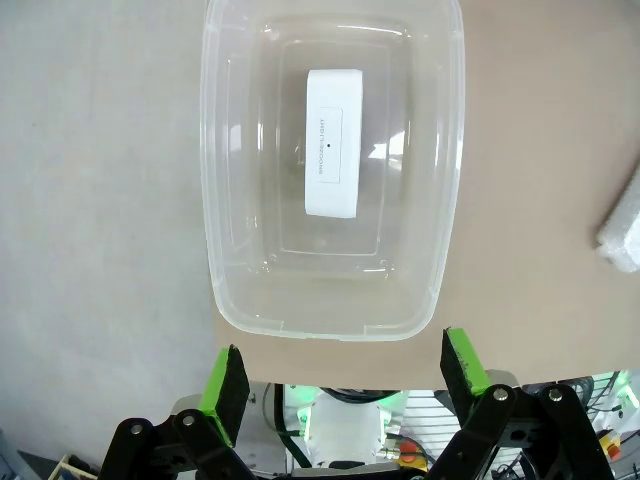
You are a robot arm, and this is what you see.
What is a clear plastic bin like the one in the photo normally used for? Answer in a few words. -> Storing or holding things
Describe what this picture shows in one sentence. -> A clear plastic bin with a white rectangular box inside sits on a tan surface, with two black and green gripper fingers at the bottom of the view.
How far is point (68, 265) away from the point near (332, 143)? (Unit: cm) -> about 155.0 centimeters
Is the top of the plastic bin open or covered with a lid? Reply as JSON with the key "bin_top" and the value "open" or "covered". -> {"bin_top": "open"}
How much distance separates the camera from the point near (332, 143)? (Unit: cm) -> about 30.7 centimeters
